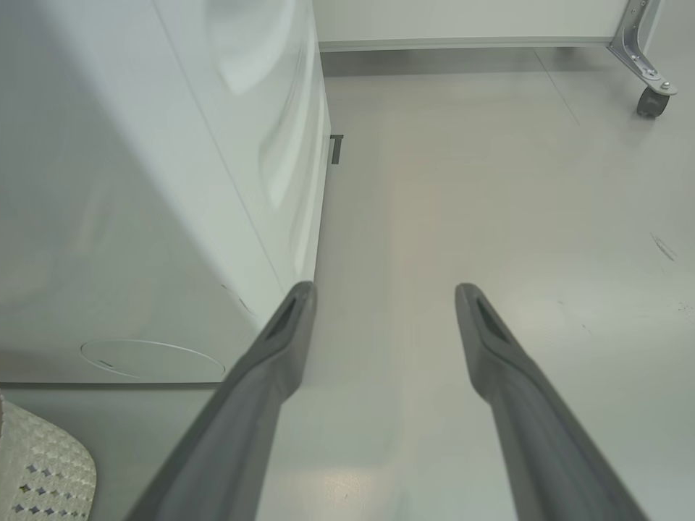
How much more distant than the point at (x=231, y=241) is the point at (x=34, y=485)? Roughly 1.8 in.
What's the z-distance of the point at (x=82, y=296) from the camera? Roughly 8.7 in.
Which of these two is further from the camera: the point at (x=324, y=391), the point at (x=687, y=256)? The point at (x=687, y=256).
How far is the point at (x=200, y=198) from the point at (x=34, y=485)? Roughly 10.3 in.
How far into the scene is the point at (x=200, y=198), counting from the camera? Roughly 7.0 in.
Can you tell how far the point at (x=496, y=26) is from the camera? Roughly 25.5 in.
Between the point at (x=82, y=296) and the point at (x=324, y=391), how far is it? Roughly 9.2 in.
